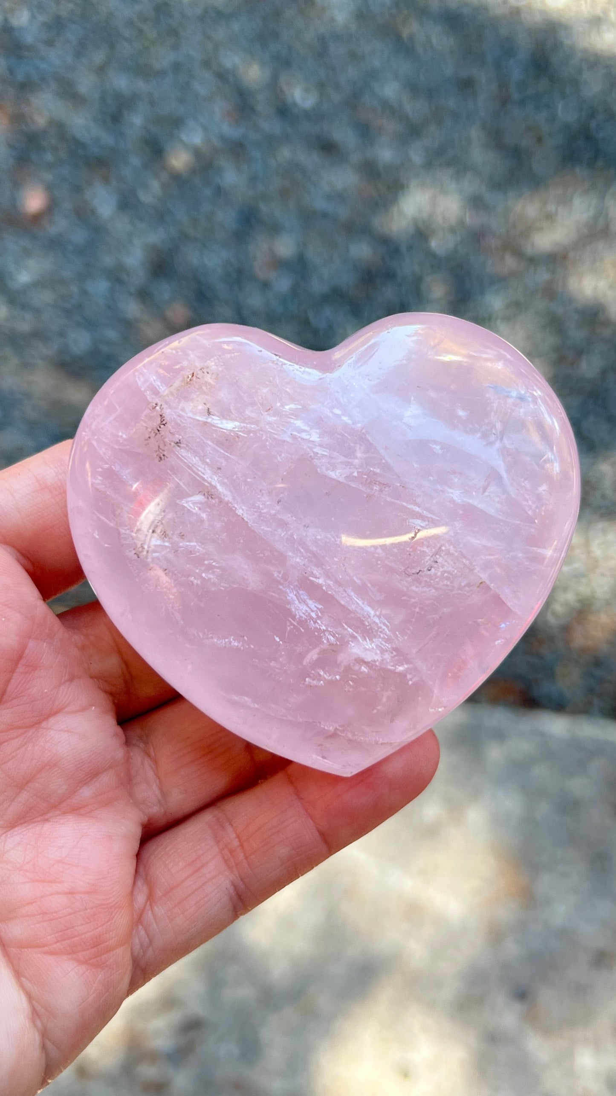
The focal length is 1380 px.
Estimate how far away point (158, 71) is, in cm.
26.7
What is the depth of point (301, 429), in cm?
23.2
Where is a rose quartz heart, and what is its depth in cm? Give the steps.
Position in the image: (327, 524)
Endpoints: (77, 537), (576, 511)
Size in pixels = √((576 - 77)² + (537 - 511)²) = 500 px
Physical size ≈ 8.4 cm
Distance from the camera = focal length · physical size / size in pixels = 1380 · 8.4 / 500 = 23.2 cm
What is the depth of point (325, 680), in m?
0.231
